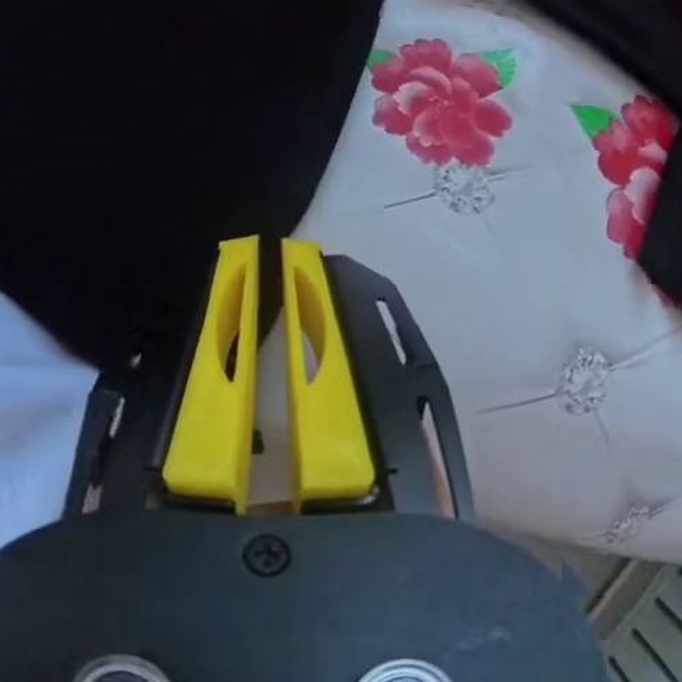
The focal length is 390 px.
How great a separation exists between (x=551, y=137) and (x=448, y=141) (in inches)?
2.60

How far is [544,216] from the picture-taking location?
0.642 ft

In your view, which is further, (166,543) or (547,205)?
(547,205)

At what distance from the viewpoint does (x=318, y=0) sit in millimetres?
166

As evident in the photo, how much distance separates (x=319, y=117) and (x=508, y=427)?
0.190 meters

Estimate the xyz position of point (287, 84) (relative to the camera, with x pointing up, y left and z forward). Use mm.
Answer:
(134, 24, 175)

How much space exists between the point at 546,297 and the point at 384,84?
0.145 metres

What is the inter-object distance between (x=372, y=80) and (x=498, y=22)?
100 mm

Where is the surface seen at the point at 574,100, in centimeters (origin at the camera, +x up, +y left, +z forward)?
(13.3, -15.3, 19.2)

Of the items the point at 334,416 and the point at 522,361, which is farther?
the point at 522,361

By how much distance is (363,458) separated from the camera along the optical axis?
71mm

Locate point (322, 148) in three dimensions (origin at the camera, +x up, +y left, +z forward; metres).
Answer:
(0.100, 0.007, 0.189)

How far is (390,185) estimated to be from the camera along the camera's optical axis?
0.631 ft

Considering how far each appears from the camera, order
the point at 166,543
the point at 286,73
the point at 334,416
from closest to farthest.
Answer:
the point at 166,543
the point at 334,416
the point at 286,73

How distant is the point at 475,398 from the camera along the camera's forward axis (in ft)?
0.647

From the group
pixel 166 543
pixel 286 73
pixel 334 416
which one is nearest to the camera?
pixel 166 543

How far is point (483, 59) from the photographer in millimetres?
189

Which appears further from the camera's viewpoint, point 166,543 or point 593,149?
point 593,149

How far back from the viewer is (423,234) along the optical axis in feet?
0.636

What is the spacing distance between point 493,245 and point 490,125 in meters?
0.068

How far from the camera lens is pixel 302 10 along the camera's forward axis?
16.5 centimetres

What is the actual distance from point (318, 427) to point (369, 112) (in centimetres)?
18.3

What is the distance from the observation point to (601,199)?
0.197 m
